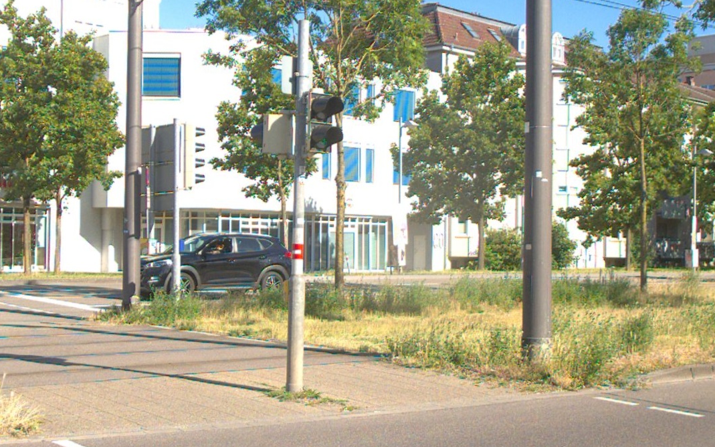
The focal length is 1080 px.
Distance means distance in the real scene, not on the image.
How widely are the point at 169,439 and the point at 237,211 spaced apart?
44169 millimetres

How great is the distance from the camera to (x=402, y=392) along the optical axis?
10917 mm

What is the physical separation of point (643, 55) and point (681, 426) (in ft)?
74.2

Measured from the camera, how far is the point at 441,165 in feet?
156

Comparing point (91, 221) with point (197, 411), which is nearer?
point (197, 411)

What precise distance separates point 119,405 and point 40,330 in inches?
319

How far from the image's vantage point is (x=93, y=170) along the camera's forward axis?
138ft

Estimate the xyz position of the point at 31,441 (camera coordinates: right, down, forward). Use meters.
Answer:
(-2.42, 1.54, 7.87)

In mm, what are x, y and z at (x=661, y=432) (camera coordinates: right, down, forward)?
(2498, 1646, 9080)

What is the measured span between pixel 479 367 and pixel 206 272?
49.1 ft

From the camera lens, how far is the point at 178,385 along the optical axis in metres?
10.8

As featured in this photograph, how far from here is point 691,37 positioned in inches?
1163

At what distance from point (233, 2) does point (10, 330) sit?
26.0 ft

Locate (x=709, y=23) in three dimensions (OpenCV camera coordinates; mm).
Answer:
(5577, -3033, 17551)

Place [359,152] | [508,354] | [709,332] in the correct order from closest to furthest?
[508,354], [709,332], [359,152]

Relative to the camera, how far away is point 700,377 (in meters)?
12.7

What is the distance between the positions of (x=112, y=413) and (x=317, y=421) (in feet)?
5.77

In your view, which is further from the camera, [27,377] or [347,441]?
[27,377]

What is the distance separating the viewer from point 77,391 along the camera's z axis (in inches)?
400

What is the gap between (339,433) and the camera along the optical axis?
865 centimetres

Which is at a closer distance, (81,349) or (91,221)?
(81,349)

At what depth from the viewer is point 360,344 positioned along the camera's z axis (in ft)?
47.9

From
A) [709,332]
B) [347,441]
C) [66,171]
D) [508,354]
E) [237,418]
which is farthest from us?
[66,171]
